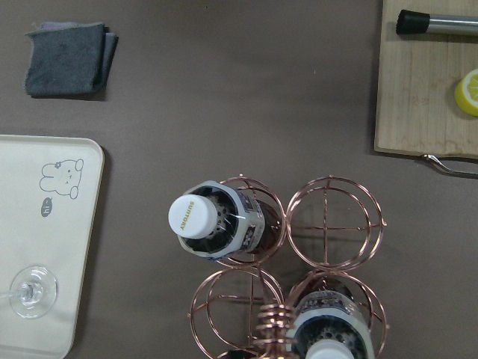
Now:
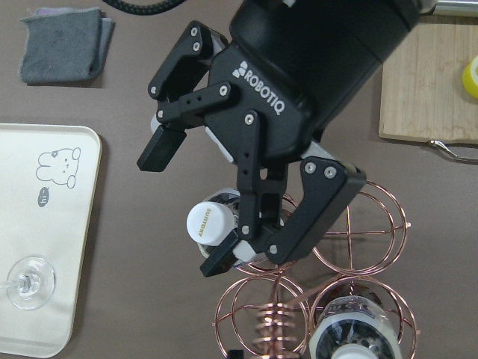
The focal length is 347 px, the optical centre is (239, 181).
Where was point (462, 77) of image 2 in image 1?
[454, 93]
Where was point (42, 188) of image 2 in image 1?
[46, 199]
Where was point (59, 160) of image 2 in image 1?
[62, 171]
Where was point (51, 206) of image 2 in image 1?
[53, 216]
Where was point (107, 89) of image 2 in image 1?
[110, 102]
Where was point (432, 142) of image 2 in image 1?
[426, 156]
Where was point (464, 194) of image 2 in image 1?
[456, 206]
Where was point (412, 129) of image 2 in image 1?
[406, 144]
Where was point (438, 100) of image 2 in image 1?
[431, 115]
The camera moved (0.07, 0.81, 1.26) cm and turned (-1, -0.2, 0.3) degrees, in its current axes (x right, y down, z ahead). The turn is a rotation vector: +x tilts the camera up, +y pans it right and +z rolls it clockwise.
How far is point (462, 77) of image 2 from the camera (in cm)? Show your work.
In image 1: (454, 93)
Lens distortion: small
Corrected for the turn = (454, 93) rotated by (1, 0.2, -0.3) degrees = (456, 85)
Disparity in y = 85 − 77 = 8 px, too small to triangulate
Estimated depth ≈ 44.8 cm
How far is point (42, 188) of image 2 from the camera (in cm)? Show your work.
In image 1: (46, 199)
Lens distortion: small
Corrected for the turn = (46, 199) rotated by (1, 0.2, -0.3) degrees = (48, 194)
Disparity in x = 48 − 42 = 6 px, too small to triangulate
Estimated depth ≈ 49.1 cm
